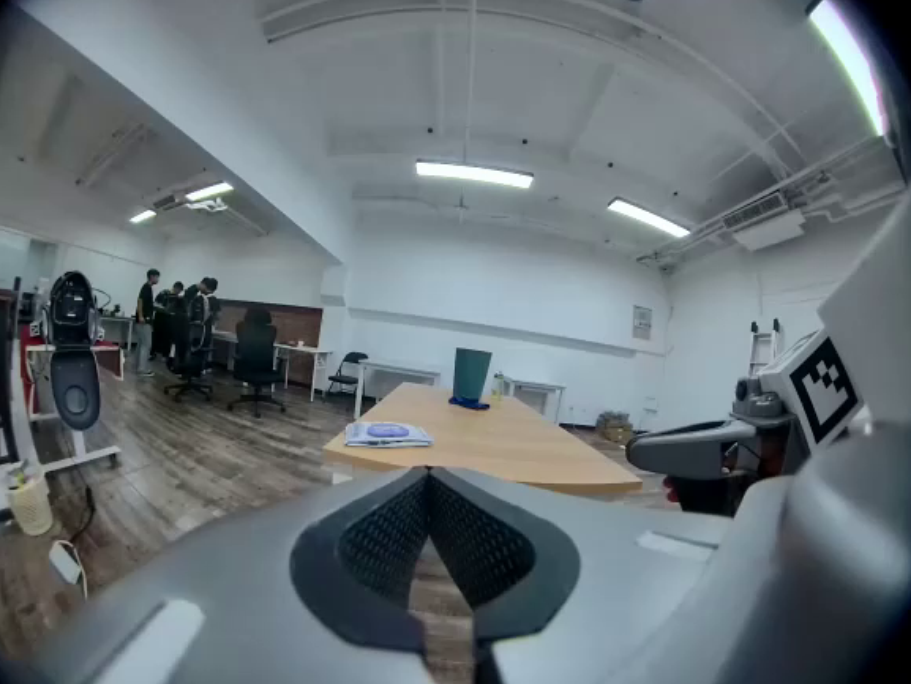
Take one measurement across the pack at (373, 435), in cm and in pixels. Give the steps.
True size ≈ 21.8 cm
Endpoints: (344, 435), (428, 435)
Apparent size = 428 - 344 = 84 px
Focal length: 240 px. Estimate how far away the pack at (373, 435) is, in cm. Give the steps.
Distance = focal length · true size / apparent size = 240 · 21.8 / 84 = 62.3 cm
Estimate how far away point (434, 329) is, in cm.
367.5
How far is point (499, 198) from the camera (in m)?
3.13
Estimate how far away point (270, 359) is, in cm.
268.2
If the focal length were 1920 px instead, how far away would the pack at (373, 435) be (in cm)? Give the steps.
Distance = focal length · true size / apparent size = 1920 · 21.8 / 84 = 498.3 cm
